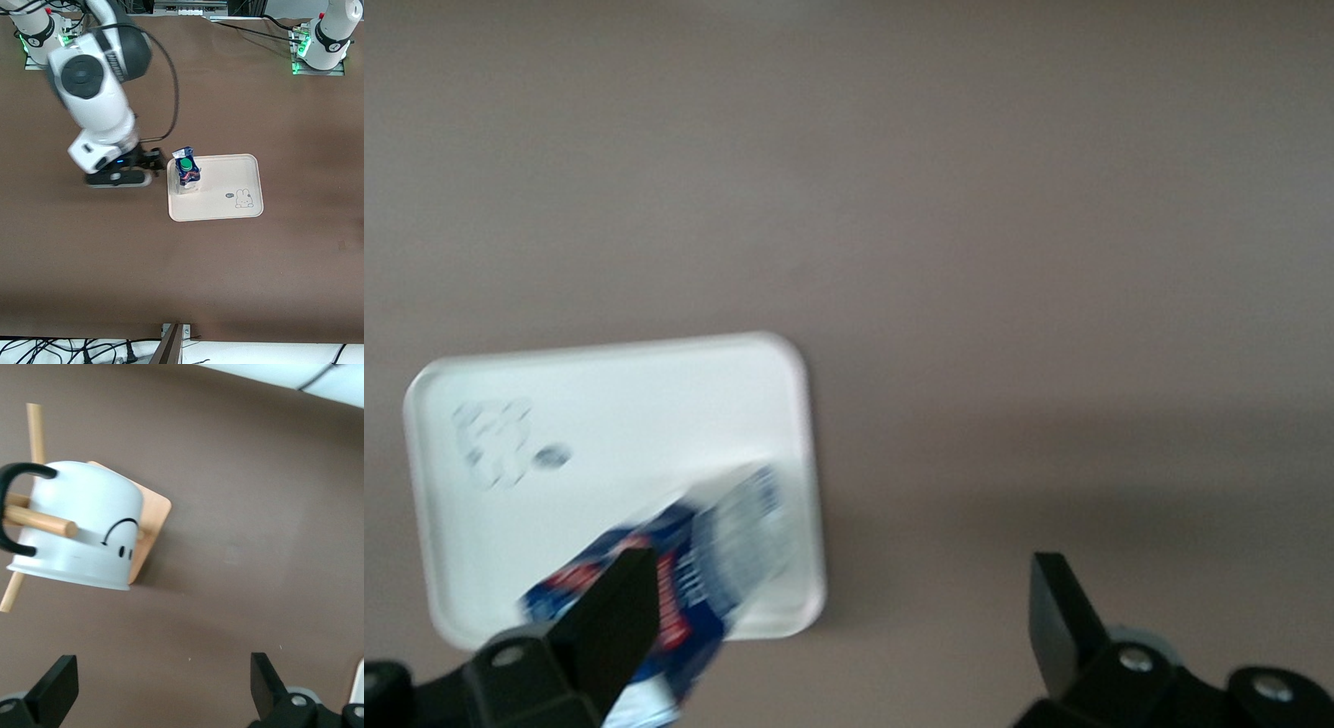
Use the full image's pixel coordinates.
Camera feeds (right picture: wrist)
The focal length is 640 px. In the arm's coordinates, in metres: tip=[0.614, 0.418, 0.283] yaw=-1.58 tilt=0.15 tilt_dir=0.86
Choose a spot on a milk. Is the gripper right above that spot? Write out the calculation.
Milk: at (698, 572)
Spot straight below the gripper: (921, 414)
Error right in the image ≈ -0.102 m
Error up in the image ≈ -0.058 m
Image right, in the arm's axes = (cos(yaw), sin(yaw)) = (cos(-1.58), sin(-1.58)) = (-0.009, -1.000)
Image up, in the arm's axes = (-sin(yaw), cos(yaw)) = (1.000, -0.009)
Move = error right × image right + error up × image up = -0.102 × (-0.009, -1.000) + (-0.058) × (1.000, -0.009) = (-0.057, 0.103) m
New position = tip + move = (0.614, 0.418) + (-0.057, 0.103) = (0.557, 0.521) m
Length of the move = √((-0.057)² + 0.103²) = 0.118 m
Lined up (within 0.02 m)? 0.118 ≥ 0.02, so no
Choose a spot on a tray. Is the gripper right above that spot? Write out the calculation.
Tray: at (612, 417)
Spot straight below the gripper: (921, 414)
Error right in the image ≈ -0.227 m
Error up in the image ≈ 0.000 m
Image right, in the arm's axes = (cos(yaw), sin(yaw)) = (cos(-1.58), sin(-1.58)) = (-0.009, -1.000)
Image up, in the arm's axes = (-sin(yaw), cos(yaw)) = (1.000, -0.009)
Move = error right × image right + error up × image up = -0.227 × (-0.009, -1.000) + 0.000 × (1.000, -0.009) = (0.002, 0.227) m
New position = tip + move = (0.614, 0.418) + (0.002, 0.227) = (0.616, 0.645) m
Length of the move = √(0.002² + 0.227²) = 0.227 m
Lined up (within 0.02 m)? 0.227 ≥ 0.02, so no
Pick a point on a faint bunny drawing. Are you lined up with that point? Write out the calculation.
Faint bunny drawing: at (496, 442)
Spot straight below the gripper: (921, 414)
Error right in the image ≈ -0.321 m
Error up in the image ≈ -0.019 m
Image right, in the arm's axes = (cos(yaw), sin(yaw)) = (cos(-1.58), sin(-1.58)) = (-0.009, -1.000)
Image up, in the arm's axes = (-sin(yaw), cos(yaw)) = (1.000, -0.009)
Move = error right × image right + error up × image up = -0.321 × (-0.009, -1.000) + (-0.019) × (1.000, -0.009) = (-0.016, 0.321) m
New position = tip + move = (0.614, 0.418) + (-0.016, 0.321) = (0.598, 0.739) m
Length of the move = √((-0.016)² + 0.321²) = 0.321 m
Lined up (within 0.02 m)? 0.321 ≥ 0.02, so no
